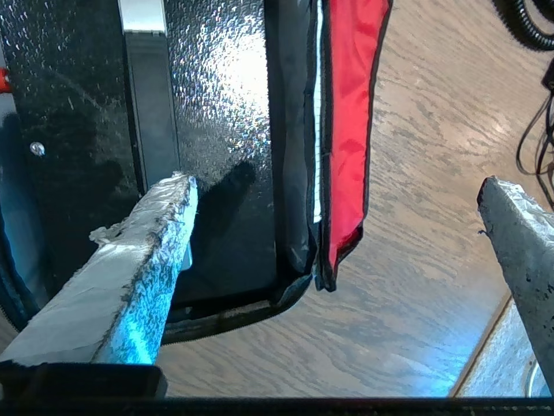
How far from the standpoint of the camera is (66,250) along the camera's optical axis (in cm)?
26.6

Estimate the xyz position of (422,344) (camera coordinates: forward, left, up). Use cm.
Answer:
(56.8, -23.2, -21.7)

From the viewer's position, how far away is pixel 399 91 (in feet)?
1.48

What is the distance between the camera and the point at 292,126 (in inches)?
11.55

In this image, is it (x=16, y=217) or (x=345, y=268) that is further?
(x=345, y=268)

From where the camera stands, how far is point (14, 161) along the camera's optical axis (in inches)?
9.83

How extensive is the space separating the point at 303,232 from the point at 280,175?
0.05m

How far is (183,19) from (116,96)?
0.221ft

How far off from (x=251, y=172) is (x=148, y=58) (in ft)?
0.34

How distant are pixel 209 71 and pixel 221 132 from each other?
0.04m

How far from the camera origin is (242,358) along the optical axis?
1.586 ft

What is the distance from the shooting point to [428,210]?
0.51 meters

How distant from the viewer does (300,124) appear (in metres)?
0.29

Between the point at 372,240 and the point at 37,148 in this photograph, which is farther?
the point at 372,240

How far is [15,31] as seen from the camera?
22.8 centimetres

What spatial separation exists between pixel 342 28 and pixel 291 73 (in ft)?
0.42

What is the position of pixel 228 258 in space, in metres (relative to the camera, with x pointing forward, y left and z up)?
(0.302, 0.038, -0.040)

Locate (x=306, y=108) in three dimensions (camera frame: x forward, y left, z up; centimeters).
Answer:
(28.7, -2.3, 7.7)

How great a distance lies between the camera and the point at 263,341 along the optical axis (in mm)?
485

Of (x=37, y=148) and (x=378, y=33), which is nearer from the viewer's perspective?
(x=37, y=148)

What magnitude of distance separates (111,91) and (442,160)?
1.373 ft
